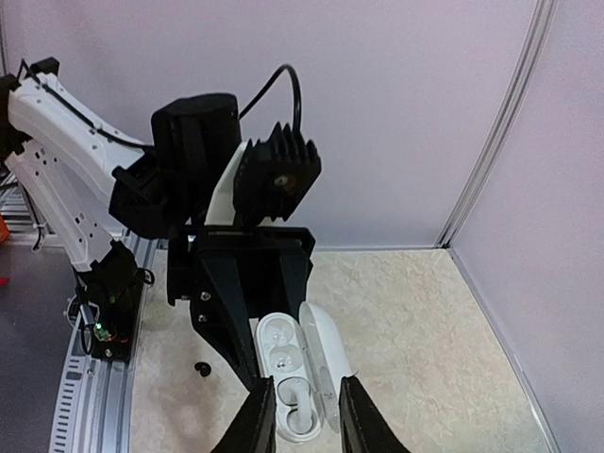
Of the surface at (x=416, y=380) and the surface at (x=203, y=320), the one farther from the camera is the surface at (x=416, y=380).
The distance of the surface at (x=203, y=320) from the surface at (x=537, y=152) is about 672 mm.
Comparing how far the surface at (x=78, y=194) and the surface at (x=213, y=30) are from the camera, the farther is the surface at (x=213, y=30).
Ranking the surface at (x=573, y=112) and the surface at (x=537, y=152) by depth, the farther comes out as the surface at (x=537, y=152).
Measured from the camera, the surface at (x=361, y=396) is 77 mm away.
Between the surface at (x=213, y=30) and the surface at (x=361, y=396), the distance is 525 mm.
